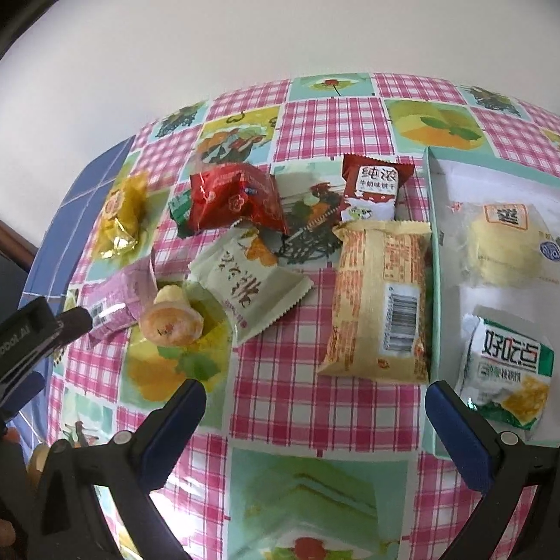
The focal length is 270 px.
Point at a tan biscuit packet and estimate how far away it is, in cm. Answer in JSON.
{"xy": [379, 301], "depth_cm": 14.1}
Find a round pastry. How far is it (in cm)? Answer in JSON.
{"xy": [170, 318], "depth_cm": 16.5}
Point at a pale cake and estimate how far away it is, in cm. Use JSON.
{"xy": [504, 250], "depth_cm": 12.5}
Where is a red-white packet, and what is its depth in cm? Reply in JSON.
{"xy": [371, 185], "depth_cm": 18.2}
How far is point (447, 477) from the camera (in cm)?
12.4
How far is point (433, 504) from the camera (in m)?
0.118
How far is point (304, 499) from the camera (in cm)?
13.3
